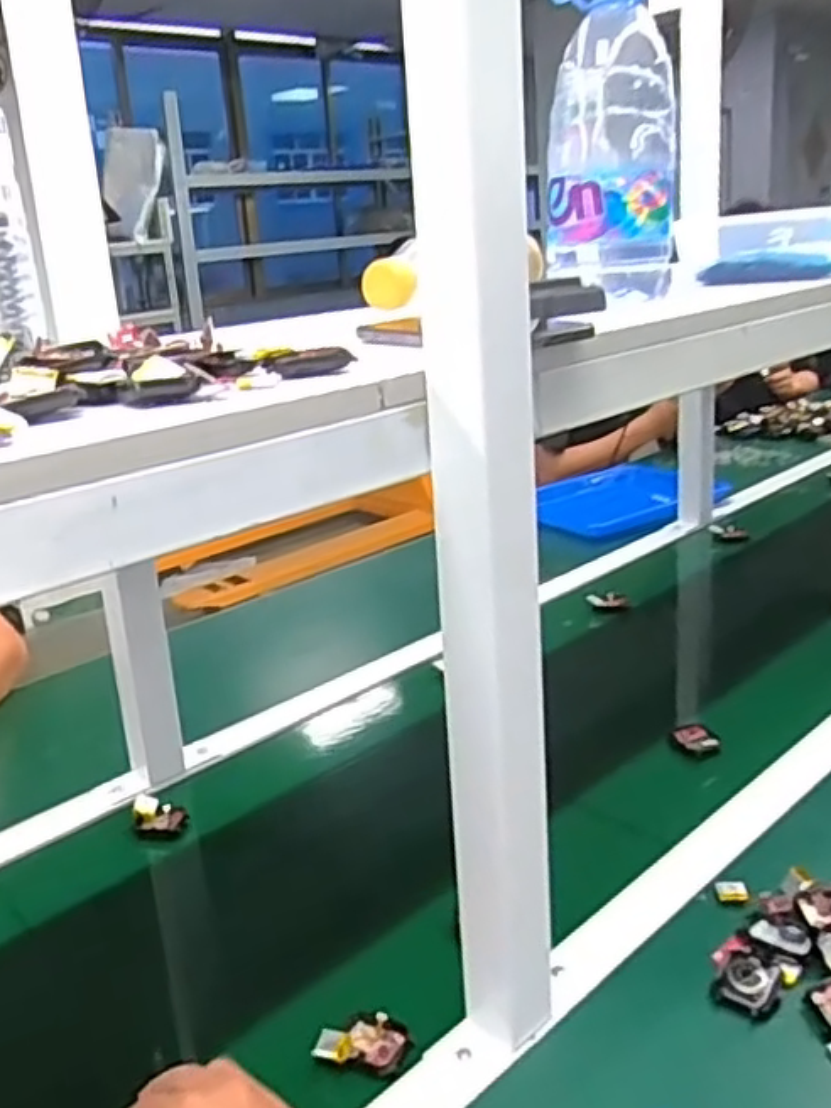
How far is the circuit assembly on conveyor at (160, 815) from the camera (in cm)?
84.7
